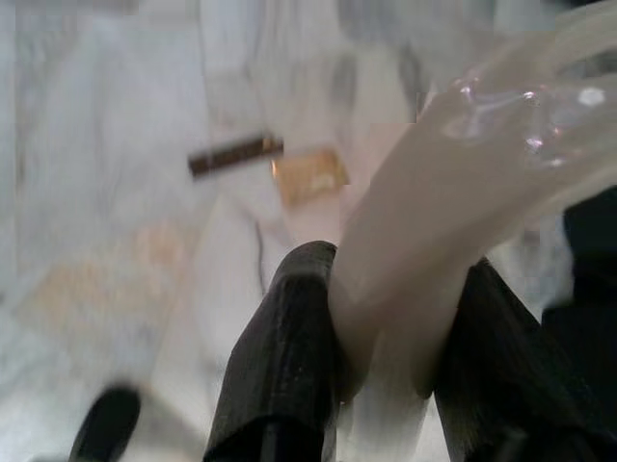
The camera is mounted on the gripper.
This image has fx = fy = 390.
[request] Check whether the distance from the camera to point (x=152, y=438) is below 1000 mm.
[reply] Yep.
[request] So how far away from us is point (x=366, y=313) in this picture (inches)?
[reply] Approximately 2.4 in.
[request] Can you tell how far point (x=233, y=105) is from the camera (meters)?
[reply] Approximately 0.762 m.
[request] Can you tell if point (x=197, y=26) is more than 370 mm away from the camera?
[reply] Yep.
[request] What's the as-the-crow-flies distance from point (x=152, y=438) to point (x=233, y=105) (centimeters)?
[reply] Approximately 60.1 cm.
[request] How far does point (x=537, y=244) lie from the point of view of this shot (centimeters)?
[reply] Approximately 93.6 cm.
